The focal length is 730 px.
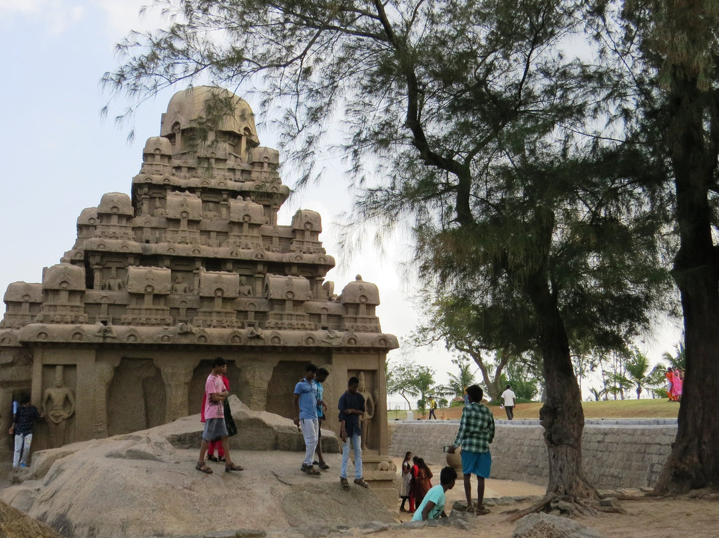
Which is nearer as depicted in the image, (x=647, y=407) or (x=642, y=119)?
(x=642, y=119)

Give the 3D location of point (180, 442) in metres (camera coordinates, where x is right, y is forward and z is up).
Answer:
(-2.71, 10.98, -2.62)

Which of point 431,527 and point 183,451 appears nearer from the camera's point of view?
point 431,527

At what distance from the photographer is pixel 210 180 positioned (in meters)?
19.7

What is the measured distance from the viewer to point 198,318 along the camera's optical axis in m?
16.1

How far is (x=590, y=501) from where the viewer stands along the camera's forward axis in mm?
9367

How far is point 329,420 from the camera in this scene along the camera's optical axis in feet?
53.0

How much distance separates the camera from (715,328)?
10344 mm

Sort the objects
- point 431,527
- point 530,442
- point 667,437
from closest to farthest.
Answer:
point 431,527 < point 667,437 < point 530,442

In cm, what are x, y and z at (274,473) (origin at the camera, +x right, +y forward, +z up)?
(-111, 952, -268)

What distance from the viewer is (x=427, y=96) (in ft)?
33.3

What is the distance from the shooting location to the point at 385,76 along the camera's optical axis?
986 cm

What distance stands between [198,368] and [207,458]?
6.48m

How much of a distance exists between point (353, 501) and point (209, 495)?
1.83 m

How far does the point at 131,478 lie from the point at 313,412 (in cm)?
242

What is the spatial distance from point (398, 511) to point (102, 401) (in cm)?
648

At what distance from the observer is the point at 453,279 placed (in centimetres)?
1018

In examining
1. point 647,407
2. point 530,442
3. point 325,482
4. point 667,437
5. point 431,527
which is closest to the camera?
point 431,527

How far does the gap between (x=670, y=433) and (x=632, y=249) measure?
546cm

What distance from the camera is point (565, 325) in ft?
36.6

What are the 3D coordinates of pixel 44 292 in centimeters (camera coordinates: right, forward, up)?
(-667, 1541, -50)

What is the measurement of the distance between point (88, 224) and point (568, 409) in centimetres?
1395

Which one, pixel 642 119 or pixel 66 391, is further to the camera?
pixel 66 391
